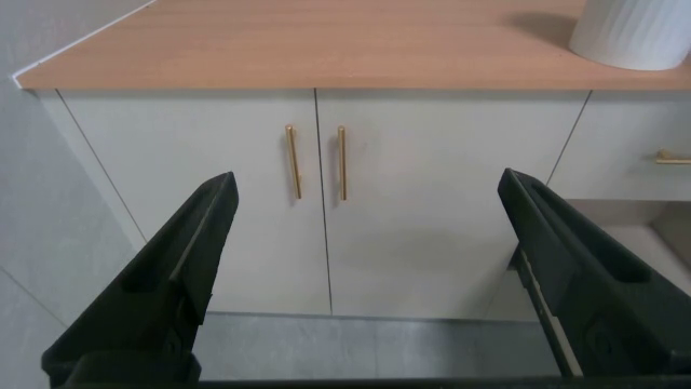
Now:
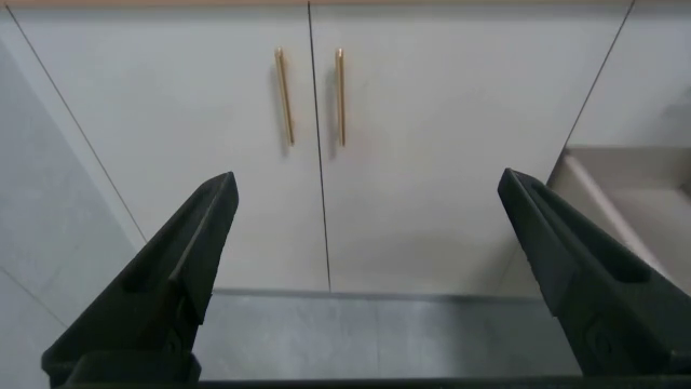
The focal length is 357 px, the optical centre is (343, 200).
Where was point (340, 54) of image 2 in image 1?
[342, 129]
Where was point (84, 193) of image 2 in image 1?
[111, 235]
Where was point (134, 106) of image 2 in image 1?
[159, 164]
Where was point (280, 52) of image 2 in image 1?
[290, 127]
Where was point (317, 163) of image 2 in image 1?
[321, 210]
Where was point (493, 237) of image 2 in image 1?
[483, 267]
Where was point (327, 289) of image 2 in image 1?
[329, 312]
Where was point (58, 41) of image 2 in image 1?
[97, 115]
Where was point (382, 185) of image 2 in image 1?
[379, 228]
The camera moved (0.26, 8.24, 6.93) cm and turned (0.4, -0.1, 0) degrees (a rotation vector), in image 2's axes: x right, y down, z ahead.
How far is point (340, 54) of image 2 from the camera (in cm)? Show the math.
In image 1: (342, 129)
Lens distortion: small
With the camera's turn undone = (342, 129) rotated by (-0.4, 0.1, 0) degrees = (343, 132)
Shift in y = 132 - 54 = 78 px
Pixels from centre = 132 - 200 = -68 px
Depth = (focal length × move down - pixels from centre × move ahead) / shift = (357 × 8.24 - (-68) × 6.93) / 78 = (2941.68 - (-471.24)) / 78 = 3412.92 / 78 = 43.8 cm
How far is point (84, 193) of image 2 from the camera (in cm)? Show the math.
In image 1: (111, 235)
Lens distortion: small
With the camera's turn undone = (111, 235) rotated by (-0.4, 0.1, 0) degrees = (112, 237)
Shift in y = 237 - 193 = 44 px
Pixels from centre = 237 - 200 = 37 px
Depth = (focal length × move down - pixels from centre × move ahead) / shift = (357 × 8.24 - 37 × 6.93) / 44 = (2941.68 - 256.41) / 44 = 2685.27 / 44 = 61.0 cm
